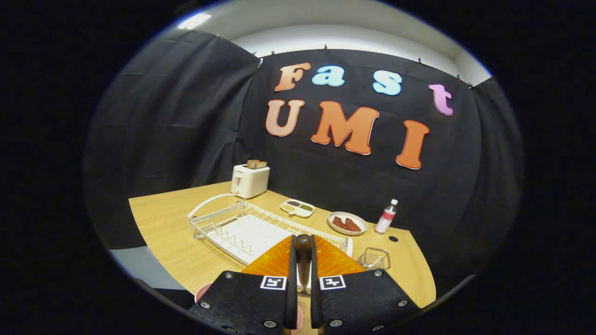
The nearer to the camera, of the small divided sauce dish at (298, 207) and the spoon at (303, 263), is the spoon.
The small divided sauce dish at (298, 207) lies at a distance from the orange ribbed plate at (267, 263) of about 589 millimeters.
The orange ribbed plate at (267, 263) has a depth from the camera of 87 millimeters.
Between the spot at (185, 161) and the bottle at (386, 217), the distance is 1164 millimeters.
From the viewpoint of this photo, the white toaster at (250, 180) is 619 millimeters away.
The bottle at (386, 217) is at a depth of 543 millimeters.
